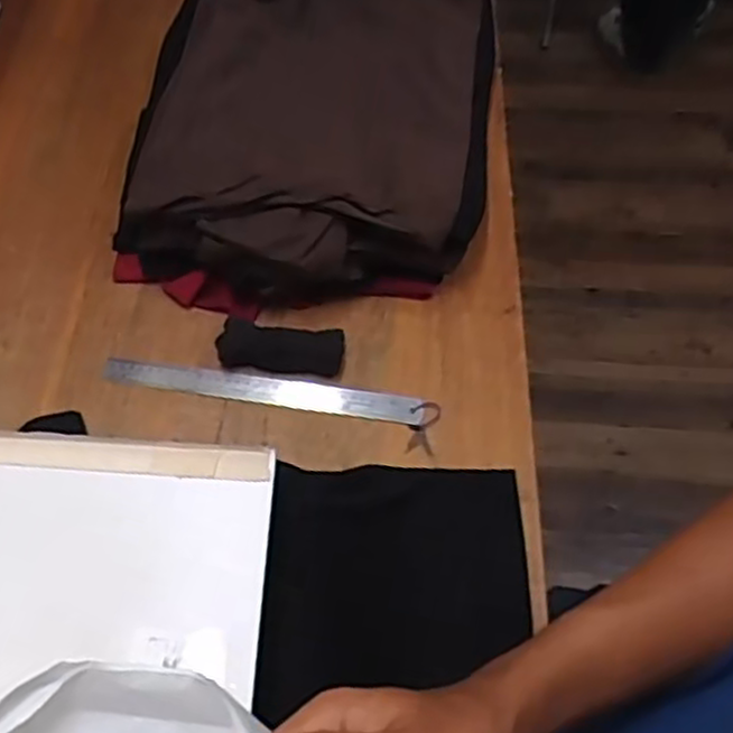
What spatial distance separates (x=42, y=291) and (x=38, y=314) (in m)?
0.030

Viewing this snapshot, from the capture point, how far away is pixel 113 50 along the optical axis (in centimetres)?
102.4

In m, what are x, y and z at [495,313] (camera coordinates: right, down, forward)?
(0.136, -0.056, 0.854)

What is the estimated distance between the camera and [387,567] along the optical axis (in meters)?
0.710

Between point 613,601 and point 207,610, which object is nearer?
point 613,601

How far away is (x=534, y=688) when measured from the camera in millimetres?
383

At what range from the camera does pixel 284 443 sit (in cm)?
78.2

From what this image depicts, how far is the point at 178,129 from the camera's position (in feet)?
2.696

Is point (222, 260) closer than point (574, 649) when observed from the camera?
No

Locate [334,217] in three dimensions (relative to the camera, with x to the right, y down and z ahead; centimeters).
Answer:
(-3.1, -14.4, 77.0)

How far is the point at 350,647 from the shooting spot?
2.236ft

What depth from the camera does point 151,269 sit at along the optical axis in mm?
838

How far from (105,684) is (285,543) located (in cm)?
23.8

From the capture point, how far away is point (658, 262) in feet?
6.152

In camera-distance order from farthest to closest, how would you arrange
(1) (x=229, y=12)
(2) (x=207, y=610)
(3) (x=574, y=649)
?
(1) (x=229, y=12), (2) (x=207, y=610), (3) (x=574, y=649)

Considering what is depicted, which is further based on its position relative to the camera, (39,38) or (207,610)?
(39,38)

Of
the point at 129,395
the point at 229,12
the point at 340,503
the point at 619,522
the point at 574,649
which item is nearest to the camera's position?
the point at 574,649

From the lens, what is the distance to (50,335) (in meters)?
0.824

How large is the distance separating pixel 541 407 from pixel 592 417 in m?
0.106

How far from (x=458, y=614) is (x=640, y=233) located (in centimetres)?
139.8

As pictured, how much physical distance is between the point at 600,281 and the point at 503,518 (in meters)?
1.209

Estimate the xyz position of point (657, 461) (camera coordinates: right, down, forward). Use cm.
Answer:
(57.7, 18.8, 163.5)

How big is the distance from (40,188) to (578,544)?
1.130m
